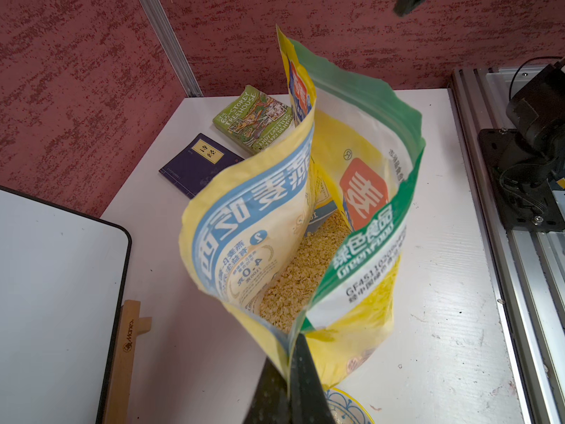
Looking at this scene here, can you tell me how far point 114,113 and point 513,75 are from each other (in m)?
0.90

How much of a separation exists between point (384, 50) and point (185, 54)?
548 mm

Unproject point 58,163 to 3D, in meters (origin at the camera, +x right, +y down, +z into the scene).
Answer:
(-0.417, -0.085, 0.452)

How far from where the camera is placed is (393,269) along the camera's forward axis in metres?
0.11

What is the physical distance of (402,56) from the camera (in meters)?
0.56

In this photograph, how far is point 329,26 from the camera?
21.77 inches

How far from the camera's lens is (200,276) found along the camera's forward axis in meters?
0.11

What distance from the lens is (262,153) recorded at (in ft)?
0.39

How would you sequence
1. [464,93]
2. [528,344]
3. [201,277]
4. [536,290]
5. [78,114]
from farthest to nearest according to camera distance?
[464,93] > [78,114] > [536,290] > [528,344] > [201,277]

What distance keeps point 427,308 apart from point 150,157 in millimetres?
640

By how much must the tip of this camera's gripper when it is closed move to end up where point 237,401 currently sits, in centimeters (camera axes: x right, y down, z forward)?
(-5.8, 16.9, 20.1)

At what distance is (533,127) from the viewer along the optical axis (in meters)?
0.29

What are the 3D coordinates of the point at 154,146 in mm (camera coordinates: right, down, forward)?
(-326, -157, 616)

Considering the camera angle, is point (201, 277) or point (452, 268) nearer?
point (201, 277)

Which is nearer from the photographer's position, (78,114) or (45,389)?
(45,389)

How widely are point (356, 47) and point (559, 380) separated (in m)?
0.65

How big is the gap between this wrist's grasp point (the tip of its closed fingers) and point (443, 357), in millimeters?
288

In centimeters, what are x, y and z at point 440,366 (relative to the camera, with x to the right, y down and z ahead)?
(18.6, 17.0, 27.6)

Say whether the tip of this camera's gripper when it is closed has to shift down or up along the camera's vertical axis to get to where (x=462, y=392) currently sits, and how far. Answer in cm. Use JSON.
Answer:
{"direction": "down", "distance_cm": 13.8}

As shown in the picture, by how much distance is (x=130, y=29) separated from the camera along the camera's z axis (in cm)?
56.5

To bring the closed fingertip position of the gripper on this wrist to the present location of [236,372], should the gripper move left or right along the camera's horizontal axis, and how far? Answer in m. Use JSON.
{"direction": "left", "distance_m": 0.063}

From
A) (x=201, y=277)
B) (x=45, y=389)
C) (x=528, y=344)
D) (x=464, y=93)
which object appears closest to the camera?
(x=201, y=277)

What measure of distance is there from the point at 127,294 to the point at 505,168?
63.6cm

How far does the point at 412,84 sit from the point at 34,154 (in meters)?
0.82

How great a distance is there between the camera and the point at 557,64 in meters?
0.28

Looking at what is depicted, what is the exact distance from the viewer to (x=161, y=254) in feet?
1.42
